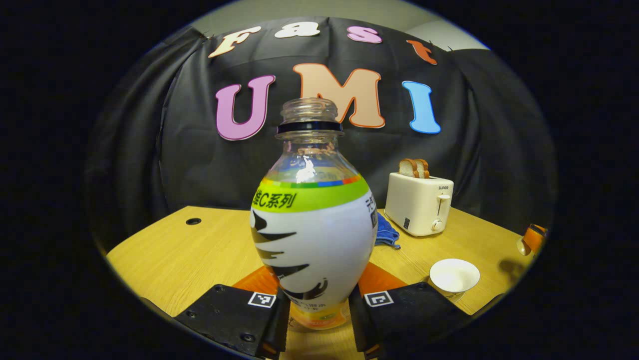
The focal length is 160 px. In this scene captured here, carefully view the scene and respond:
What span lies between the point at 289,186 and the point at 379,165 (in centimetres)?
65.6

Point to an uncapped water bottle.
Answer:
[314, 234]

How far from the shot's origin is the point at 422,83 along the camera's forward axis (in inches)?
22.08

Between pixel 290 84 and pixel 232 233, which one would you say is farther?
pixel 290 84

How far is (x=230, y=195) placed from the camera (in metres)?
0.664

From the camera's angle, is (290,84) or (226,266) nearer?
(226,266)

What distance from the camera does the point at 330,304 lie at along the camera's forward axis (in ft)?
0.254

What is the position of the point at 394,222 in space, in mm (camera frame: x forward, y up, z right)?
(475, -148, 245)

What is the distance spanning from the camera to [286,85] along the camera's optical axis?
0.552 meters

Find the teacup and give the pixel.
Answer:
(455, 275)

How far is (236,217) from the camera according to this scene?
1.617ft

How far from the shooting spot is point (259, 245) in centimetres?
6.6

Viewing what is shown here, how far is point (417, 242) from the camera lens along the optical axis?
312 millimetres

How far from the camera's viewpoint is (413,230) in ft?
1.173

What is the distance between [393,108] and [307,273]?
76.8 cm

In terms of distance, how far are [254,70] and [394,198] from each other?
87.6 centimetres

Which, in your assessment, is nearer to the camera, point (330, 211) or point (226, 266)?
point (330, 211)

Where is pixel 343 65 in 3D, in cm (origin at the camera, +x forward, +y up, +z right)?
(53.8, 61.0, 10.6)

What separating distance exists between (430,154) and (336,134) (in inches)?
29.93
